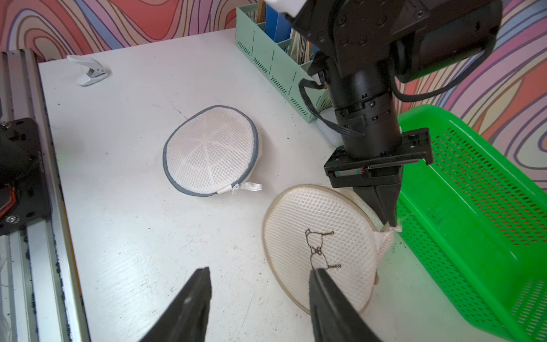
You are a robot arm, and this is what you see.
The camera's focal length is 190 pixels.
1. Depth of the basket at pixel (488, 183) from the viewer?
Roughly 38.8 centimetres.
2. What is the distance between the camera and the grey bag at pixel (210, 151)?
Roughly 29.4 centimetres.
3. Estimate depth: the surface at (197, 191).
Roughly 28.8 centimetres.
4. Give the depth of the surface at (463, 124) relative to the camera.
Roughly 39.2 centimetres.
